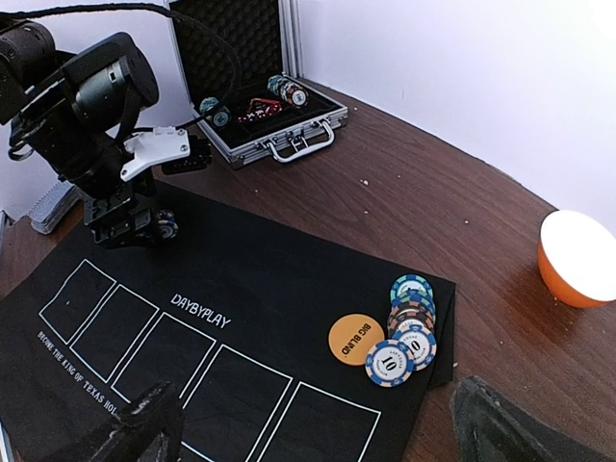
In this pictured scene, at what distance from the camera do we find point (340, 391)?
0.239m

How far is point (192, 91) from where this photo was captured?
1.774 feet

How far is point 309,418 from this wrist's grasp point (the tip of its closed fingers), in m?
0.161

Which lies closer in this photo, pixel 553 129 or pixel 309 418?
pixel 309 418

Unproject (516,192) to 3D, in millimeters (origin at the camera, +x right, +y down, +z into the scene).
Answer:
(284, -51, 392)

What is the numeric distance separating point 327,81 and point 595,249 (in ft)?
1.964

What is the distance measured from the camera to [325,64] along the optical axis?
643mm

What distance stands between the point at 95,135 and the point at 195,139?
0.103 metres

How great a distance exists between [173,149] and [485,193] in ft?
1.240

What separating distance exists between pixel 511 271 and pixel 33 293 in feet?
1.902

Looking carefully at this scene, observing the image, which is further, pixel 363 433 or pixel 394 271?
pixel 394 271

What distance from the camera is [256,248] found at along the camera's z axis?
1.134 ft

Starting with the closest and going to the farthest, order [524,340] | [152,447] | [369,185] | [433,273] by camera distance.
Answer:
1. [152,447]
2. [524,340]
3. [433,273]
4. [369,185]

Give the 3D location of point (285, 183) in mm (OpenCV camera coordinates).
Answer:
(-35, -59, 424)

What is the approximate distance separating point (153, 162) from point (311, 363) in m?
0.226

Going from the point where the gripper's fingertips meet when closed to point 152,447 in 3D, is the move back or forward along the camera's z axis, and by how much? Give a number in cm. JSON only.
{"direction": "back", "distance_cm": 1.7}

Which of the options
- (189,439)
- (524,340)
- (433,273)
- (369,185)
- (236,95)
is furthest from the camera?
(236,95)

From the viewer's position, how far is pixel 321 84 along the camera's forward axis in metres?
0.688

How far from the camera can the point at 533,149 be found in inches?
14.50

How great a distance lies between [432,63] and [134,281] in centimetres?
50.8

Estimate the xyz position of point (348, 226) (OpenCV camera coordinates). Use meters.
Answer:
(0.041, -0.002, 0.366)

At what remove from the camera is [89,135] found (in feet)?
0.723

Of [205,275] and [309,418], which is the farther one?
[205,275]

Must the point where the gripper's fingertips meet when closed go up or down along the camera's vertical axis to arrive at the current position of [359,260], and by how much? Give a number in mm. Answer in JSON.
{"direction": "up", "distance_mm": 23}

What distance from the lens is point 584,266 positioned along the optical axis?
27.6 cm

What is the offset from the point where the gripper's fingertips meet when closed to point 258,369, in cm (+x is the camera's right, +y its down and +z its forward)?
(-4.7, 6.4, 16.3)

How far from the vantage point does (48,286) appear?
318 millimetres
